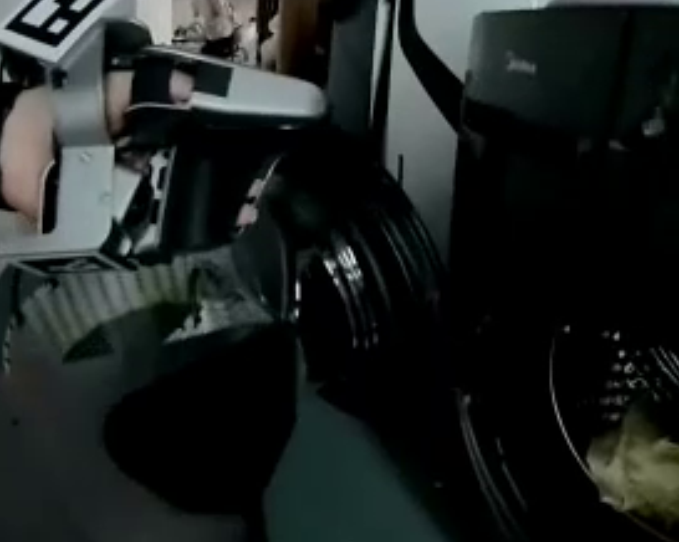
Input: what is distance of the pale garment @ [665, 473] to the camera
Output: Approximately 0.34 m
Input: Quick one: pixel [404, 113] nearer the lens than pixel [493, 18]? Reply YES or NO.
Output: NO
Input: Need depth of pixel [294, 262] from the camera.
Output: Approximately 0.50 m
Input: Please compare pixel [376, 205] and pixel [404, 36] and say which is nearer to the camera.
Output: Pixel [376, 205]
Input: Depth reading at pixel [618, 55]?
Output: Approximately 0.15 m
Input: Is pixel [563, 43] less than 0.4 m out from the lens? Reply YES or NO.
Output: YES
